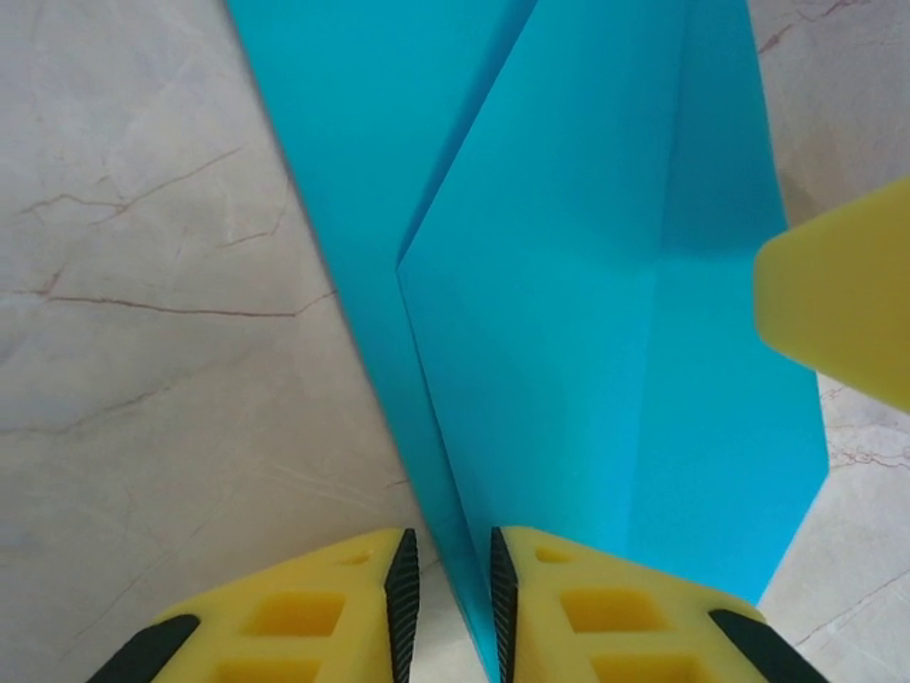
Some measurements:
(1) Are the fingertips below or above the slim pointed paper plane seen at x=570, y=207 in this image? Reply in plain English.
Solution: In the image, the fingertips are below the slim pointed paper plane seen at x=570, y=207.
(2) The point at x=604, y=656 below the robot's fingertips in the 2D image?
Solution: Yes.
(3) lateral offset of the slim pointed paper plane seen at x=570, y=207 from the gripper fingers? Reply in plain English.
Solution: The side-to-side move that centers the gripper on the slim pointed paper plane seen at x=570, y=207 is 2.0 centimeters to the right.
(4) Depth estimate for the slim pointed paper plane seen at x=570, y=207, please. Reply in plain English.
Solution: The camera sees the slim pointed paper plane seen at x=570, y=207 at a depth of 9.4 centimeters.
